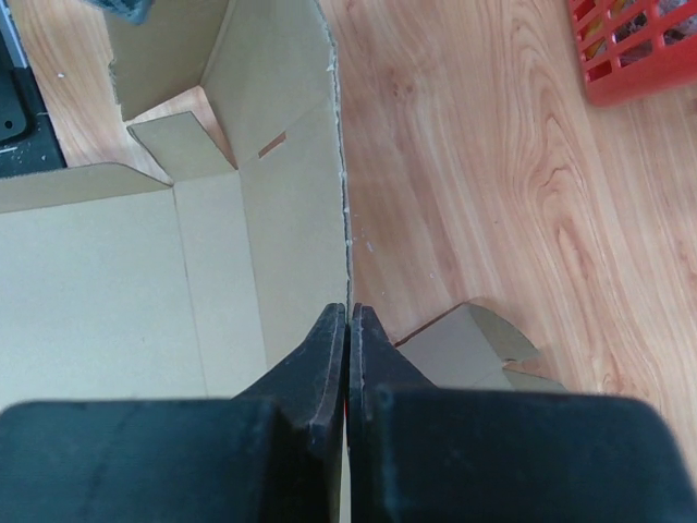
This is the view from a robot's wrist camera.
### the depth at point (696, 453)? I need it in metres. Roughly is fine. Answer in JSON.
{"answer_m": 0.37}

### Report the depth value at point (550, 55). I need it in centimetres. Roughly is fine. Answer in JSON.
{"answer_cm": 35}

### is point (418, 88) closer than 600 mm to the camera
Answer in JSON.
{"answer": true}

